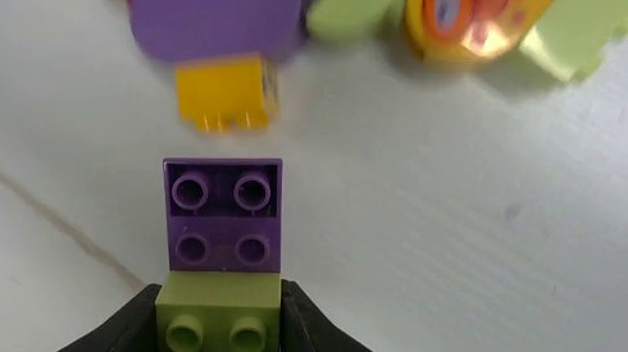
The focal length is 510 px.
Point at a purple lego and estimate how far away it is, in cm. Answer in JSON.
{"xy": [222, 201], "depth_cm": 13.5}
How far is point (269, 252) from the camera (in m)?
0.137
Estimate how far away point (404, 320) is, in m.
0.206
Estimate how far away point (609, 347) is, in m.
0.188
